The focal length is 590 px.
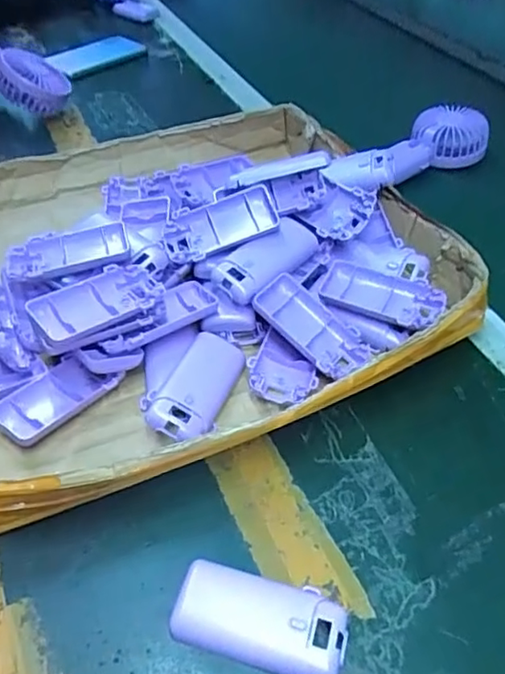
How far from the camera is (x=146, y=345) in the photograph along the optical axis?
43.9 cm

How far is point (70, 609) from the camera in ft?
1.102

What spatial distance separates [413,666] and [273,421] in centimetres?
15.3

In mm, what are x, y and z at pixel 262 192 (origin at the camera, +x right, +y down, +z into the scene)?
(9, -122, 495)

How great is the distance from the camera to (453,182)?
708 millimetres

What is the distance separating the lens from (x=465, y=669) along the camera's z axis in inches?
12.55

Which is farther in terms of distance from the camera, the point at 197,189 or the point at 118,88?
the point at 118,88

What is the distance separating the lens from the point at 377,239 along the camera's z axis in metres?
0.534

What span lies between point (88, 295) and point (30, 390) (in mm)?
79

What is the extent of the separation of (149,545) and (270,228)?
258 millimetres

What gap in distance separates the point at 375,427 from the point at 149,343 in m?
0.177

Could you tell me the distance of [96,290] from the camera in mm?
440

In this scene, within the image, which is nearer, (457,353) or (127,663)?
(127,663)

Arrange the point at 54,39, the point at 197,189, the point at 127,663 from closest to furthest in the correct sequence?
the point at 127,663 → the point at 197,189 → the point at 54,39

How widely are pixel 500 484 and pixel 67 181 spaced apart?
498 mm

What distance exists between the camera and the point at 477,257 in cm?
45.8

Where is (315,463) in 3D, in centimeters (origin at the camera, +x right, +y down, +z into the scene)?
(4.3, 8.7, 40.7)

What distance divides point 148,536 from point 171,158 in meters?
0.439

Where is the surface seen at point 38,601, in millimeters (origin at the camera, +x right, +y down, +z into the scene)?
(-122, 150, 340)

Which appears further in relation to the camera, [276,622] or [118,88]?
[118,88]

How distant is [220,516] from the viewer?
14.88 inches

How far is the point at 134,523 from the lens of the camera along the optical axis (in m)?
0.374

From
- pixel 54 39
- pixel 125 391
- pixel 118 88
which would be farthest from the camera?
pixel 54 39
